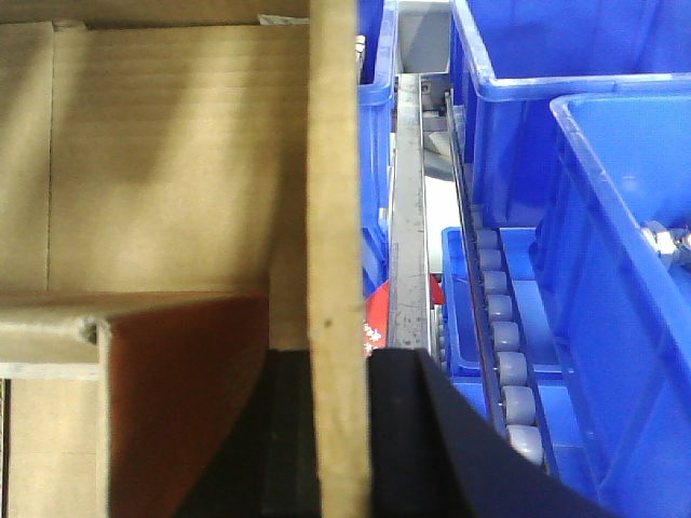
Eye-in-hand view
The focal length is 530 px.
Question: Depth to the point at (x=447, y=382), please. (Unit: cm)
Answer: 9.8 centimeters

Question: Next, the distance between the point at (x=218, y=110) and the point at (x=134, y=397). (Unit: cm)
Answer: 17.5 centimeters

Question: Taking 14 centimeters as the threshold, is the point at (x=218, y=110) beyond it from the camera? Yes or no?
Answer: Yes

Question: What's the camera depth reading for the point at (x=39, y=149), in cm?
Answer: 27.9 centimeters

